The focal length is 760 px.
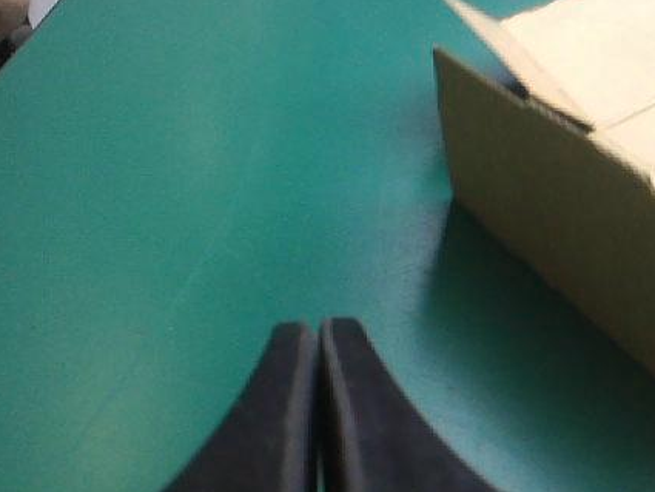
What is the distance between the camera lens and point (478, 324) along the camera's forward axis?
34.0 centimetres

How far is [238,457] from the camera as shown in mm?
81

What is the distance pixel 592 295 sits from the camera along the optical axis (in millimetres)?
330

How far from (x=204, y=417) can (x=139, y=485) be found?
3.5 cm

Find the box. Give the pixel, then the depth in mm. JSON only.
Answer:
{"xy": [637, 246], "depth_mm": 286}

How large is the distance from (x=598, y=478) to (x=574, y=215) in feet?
0.323

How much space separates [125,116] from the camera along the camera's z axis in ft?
1.536

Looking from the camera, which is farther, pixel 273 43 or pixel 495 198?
pixel 273 43

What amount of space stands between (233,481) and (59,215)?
350 millimetres

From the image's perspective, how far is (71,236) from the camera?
385 millimetres

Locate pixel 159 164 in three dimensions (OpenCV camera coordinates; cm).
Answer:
(-9.6, -4.7, 43.1)

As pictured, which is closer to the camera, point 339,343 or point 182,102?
point 339,343

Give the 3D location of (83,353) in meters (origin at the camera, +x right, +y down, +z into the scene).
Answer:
(-0.104, 0.046, 0.330)

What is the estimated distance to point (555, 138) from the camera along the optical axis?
297 millimetres

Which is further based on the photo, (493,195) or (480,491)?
(493,195)

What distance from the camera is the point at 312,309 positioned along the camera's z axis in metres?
0.347

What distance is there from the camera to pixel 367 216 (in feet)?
1.292

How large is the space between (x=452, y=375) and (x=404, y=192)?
120 mm
